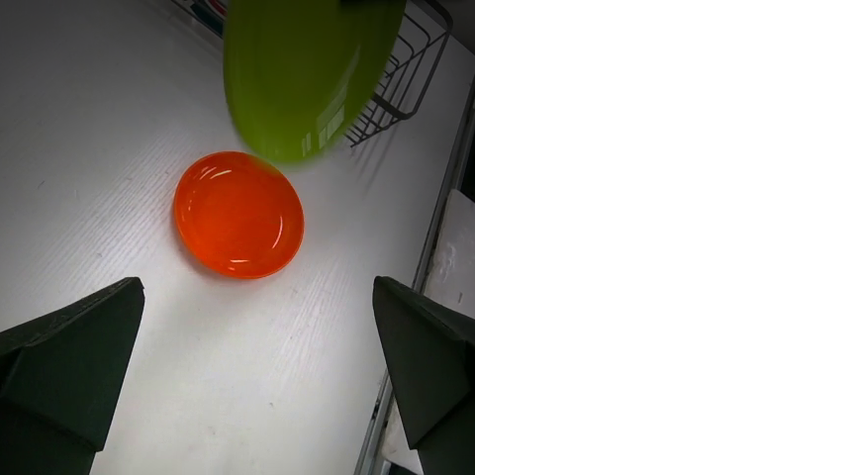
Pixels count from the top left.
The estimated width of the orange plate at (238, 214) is 152 millimeters.
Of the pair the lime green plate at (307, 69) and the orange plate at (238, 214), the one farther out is the orange plate.
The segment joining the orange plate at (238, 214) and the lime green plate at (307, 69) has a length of 233 millimeters.
